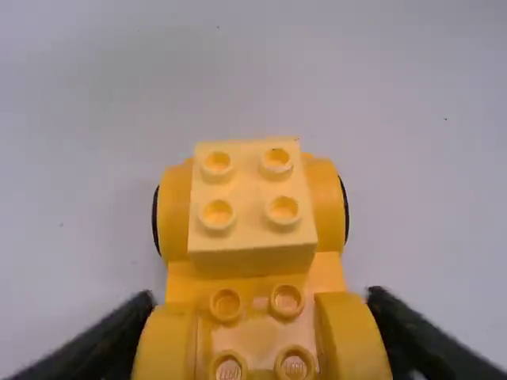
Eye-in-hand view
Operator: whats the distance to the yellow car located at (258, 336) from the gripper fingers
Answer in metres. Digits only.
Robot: 0.016
